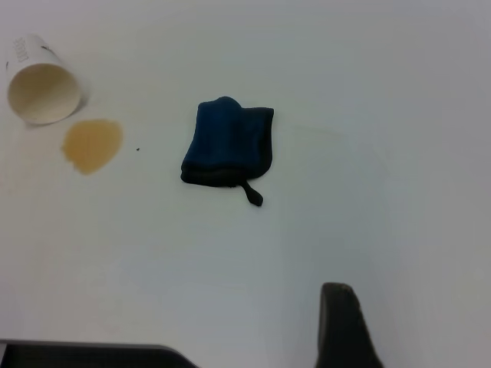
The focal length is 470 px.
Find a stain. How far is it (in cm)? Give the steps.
Pixel: (93, 141)
Endpoints: (72, 162), (113, 121)
Span in the image = sqrt((113 - 72)^2 + (162 - 121)^2) = 58 px
True span ≈ 7.6 cm
Distance from the camera = focal length * true span / span in the image = 470 * 7.6 / 58 = 61.6 cm
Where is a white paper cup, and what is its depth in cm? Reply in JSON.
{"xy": [43, 92], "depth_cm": 61.6}
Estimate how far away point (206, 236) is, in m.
0.52
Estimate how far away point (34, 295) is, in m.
0.50
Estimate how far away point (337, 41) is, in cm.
67.2
